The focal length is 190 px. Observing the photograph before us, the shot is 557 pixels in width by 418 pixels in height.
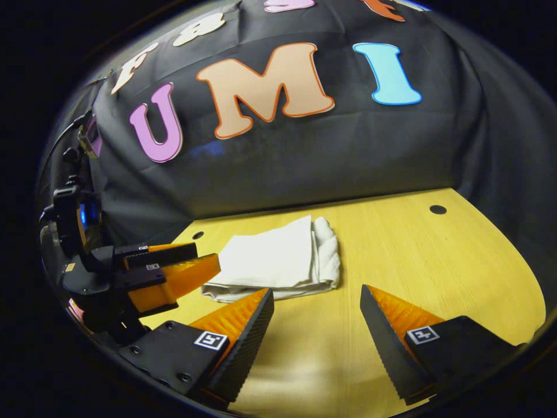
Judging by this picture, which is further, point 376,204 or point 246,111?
point 376,204

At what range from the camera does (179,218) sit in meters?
0.78

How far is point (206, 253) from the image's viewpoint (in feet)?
1.84

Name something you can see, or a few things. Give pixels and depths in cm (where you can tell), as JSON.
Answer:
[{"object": "white trousers", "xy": [278, 261]}, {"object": "wooden table", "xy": [434, 261], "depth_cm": 26.7}]

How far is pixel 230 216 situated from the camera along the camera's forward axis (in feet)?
2.47

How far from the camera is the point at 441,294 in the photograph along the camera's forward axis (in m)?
0.20

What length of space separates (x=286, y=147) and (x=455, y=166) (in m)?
0.59

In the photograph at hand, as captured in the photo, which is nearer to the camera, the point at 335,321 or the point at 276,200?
the point at 335,321

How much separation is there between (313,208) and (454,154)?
56.7 cm

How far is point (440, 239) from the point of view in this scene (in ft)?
1.02

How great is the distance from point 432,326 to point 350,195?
56.7 cm

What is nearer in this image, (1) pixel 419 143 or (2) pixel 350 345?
(2) pixel 350 345

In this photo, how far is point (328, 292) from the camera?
1.008 ft

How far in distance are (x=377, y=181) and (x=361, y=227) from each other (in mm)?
189

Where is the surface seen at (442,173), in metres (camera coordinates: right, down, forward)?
(0.548, -0.149, 0.439)

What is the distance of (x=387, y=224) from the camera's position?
434 mm

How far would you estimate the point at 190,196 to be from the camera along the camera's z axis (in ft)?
2.23

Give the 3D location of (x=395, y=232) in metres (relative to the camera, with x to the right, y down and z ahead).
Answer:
(0.292, 0.067, 0.395)
